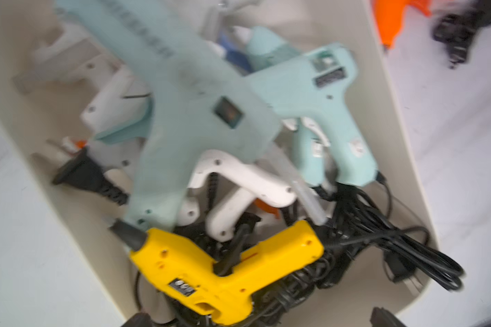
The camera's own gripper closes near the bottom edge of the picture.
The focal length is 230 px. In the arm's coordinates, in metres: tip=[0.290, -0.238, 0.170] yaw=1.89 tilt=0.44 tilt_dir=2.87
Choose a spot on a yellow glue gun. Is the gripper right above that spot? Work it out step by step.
Yellow glue gun: at (229, 267)
Where the gripper would land: (226, 247)
Offset right in the picture ≈ 0.002 m
Offset up in the picture ≈ -0.013 m
Picture right, in the arm's axes = (cos(yaw), sin(yaw)) = (cos(1.89), sin(1.89)) = (-0.314, 0.949)
Picture up, in the arm's axes = (-sin(yaw), cos(yaw)) = (-0.949, -0.314)
Move = offset right × picture right + offset up × picture up = 0.002 × (-0.314, 0.949) + (-0.013) × (-0.949, -0.314) = (0.012, 0.006) m
Goal = tip + move = (0.290, -0.238) + (0.012, 0.006) = (0.302, -0.232) m
Distance to move = √(0.012² + 0.006²) = 0.013 m
Lined up (within 0.02 m)? 0.013 < 0.02, so yes
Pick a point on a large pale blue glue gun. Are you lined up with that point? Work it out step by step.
Large pale blue glue gun: at (193, 100)
Where the gripper would land: (226, 247)
Offset right in the picture ≈ -0.020 m
Offset up in the picture ≈ 0.094 m
Picture right, in the arm's axes = (cos(yaw), sin(yaw)) = (cos(1.89), sin(1.89)) = (-0.314, 0.949)
Picture up, in the arm's axes = (-sin(yaw), cos(yaw)) = (-0.949, -0.314)
Move = offset right × picture right + offset up × picture up = -0.020 × (-0.314, 0.949) + 0.094 × (-0.949, -0.314) = (-0.083, -0.048) m
Goal = tip + move = (0.290, -0.238) + (-0.083, -0.048) = (0.207, -0.286) m
Distance to move = √((-0.083)² + (-0.048)²) = 0.096 m
Lined up (within 0.02 m)? 0.096 ≥ 0.02, so no
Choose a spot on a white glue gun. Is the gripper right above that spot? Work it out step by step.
White glue gun: at (236, 181)
Where the gripper would land: (226, 247)
Offset right in the picture ≈ 0.011 m
Offset up in the picture ≈ 0.046 m
Picture right, in the arm's axes = (cos(yaw), sin(yaw)) = (cos(1.89), sin(1.89)) = (-0.314, 0.949)
Picture up, in the arm's axes = (-sin(yaw), cos(yaw)) = (-0.949, -0.314)
Move = offset right × picture right + offset up × picture up = 0.011 × (-0.314, 0.949) + 0.046 × (-0.949, -0.314) = (-0.047, -0.004) m
Goal = tip + move = (0.290, -0.238) + (-0.047, -0.004) = (0.243, -0.242) m
Distance to move = √((-0.047)² + (-0.004)²) = 0.047 m
Lined up (within 0.02 m)? 0.047 ≥ 0.02, so no
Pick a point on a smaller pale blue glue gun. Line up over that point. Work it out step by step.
Smaller pale blue glue gun: at (318, 100)
Where the gripper would land: (226, 247)
Offset right in the picture ≈ 0.072 m
Offset up in the picture ≈ 0.104 m
Picture right, in the arm's axes = (cos(yaw), sin(yaw)) = (cos(1.89), sin(1.89)) = (-0.314, 0.949)
Picture up, in the arm's axes = (-sin(yaw), cos(yaw)) = (-0.949, -0.314)
Move = offset right × picture right + offset up × picture up = 0.072 × (-0.314, 0.949) + 0.104 × (-0.949, -0.314) = (-0.121, 0.036) m
Goal = tip + move = (0.290, -0.238) + (-0.121, 0.036) = (0.169, -0.202) m
Distance to move = √((-0.121)² + 0.036²) = 0.126 m
Lined up to begin with (within 0.02 m)? 0.126 ≥ 0.02, so no
